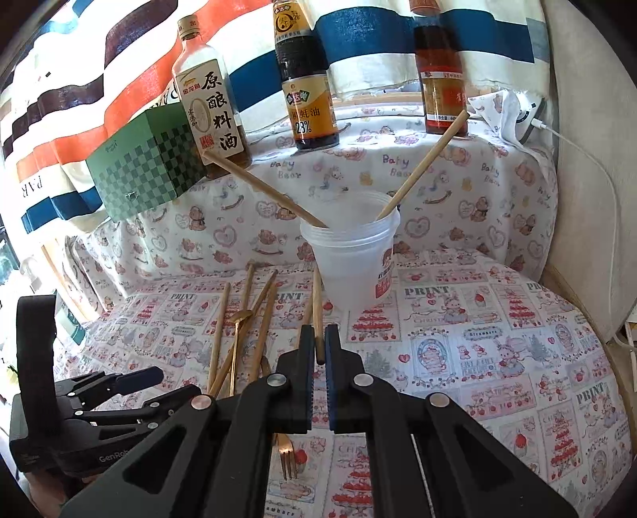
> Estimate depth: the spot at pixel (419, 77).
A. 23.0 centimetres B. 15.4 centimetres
A. 23.0 centimetres
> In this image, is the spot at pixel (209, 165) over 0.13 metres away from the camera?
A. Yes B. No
A. Yes
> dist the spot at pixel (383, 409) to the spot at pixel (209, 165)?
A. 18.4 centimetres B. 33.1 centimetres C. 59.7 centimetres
B. 33.1 centimetres
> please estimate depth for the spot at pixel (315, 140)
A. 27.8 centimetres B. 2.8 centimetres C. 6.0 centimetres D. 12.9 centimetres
A. 27.8 centimetres
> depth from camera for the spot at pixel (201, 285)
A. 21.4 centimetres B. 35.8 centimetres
B. 35.8 centimetres
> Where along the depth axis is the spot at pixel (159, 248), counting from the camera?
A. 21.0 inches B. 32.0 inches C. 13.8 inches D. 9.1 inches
C. 13.8 inches
